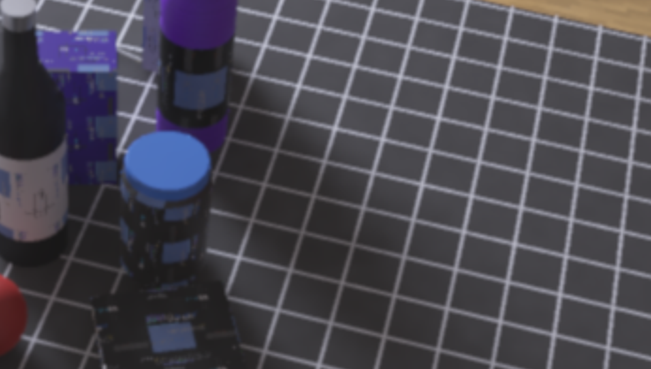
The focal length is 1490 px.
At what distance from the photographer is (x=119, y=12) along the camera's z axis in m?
1.73

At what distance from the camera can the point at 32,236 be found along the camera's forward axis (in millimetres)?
1416

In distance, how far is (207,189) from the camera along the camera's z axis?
138.0 cm

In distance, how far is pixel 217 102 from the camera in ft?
5.04

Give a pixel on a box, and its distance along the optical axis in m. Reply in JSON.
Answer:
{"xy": [87, 100], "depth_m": 1.446}

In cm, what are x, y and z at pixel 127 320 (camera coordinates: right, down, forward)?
(-18.6, 12.8, 138.6)

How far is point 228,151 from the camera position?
158.9 cm

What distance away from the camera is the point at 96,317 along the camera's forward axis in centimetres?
138.5

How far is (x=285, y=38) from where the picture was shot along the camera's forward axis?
1725 millimetres

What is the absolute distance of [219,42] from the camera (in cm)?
147.4

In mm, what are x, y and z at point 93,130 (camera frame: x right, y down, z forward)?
(-232, -54, 1477)
